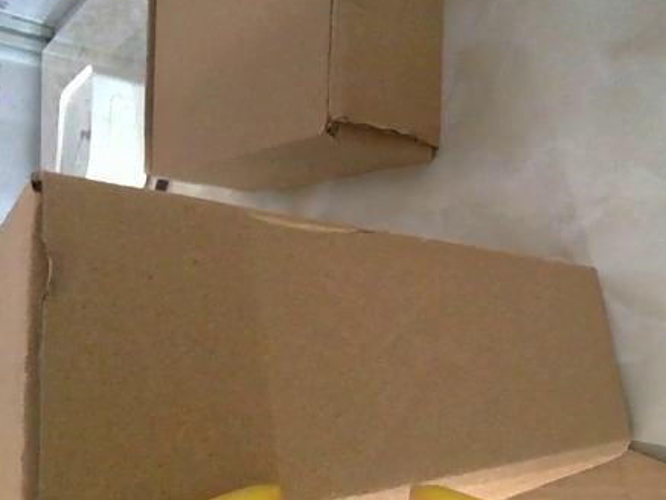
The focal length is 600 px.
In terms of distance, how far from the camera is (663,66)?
16.4 centimetres

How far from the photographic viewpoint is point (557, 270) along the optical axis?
16.3 centimetres

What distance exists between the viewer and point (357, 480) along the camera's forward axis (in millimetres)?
102

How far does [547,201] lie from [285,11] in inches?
4.45

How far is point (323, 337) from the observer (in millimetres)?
107

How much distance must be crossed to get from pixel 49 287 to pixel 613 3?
171 millimetres

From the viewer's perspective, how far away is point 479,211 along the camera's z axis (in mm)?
209

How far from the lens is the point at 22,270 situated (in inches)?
3.34

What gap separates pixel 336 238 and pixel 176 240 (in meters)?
0.03

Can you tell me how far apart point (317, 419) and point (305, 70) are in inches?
5.50

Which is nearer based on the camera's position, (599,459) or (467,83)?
(599,459)

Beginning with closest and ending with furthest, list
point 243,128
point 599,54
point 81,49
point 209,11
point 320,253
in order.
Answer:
point 320,253 → point 599,54 → point 243,128 → point 209,11 → point 81,49

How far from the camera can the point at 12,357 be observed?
8.6 cm

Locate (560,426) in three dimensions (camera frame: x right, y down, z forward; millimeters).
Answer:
(55, 43, 142)

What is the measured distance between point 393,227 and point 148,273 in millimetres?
160

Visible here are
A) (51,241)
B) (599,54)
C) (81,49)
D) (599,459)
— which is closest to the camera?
(51,241)

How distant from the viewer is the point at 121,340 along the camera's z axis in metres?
0.09

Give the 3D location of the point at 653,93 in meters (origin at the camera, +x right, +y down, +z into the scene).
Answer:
(0.088, -0.043, 0.166)

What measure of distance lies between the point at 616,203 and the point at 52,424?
0.512ft

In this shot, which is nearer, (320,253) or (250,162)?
(320,253)

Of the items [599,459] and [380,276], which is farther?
[599,459]

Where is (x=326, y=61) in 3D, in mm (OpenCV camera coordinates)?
(-2, -61, 199)

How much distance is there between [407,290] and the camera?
0.12 meters
